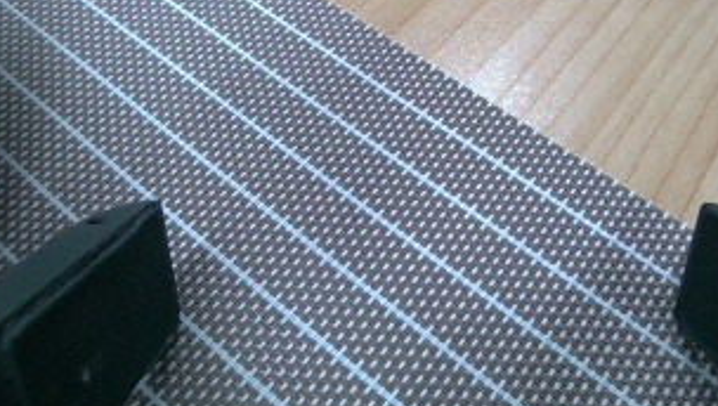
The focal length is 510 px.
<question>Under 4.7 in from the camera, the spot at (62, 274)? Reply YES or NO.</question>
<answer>YES.</answer>
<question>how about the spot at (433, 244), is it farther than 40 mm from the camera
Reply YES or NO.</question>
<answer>YES.</answer>
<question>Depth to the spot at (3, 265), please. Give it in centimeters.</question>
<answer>Around 10.1 cm.</answer>
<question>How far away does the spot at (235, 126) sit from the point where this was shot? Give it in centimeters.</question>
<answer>Around 11.3 cm.</answer>
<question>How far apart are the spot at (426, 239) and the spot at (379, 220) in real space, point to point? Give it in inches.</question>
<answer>Around 0.4 in.</answer>
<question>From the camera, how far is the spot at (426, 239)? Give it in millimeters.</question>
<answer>Around 100 mm.</answer>
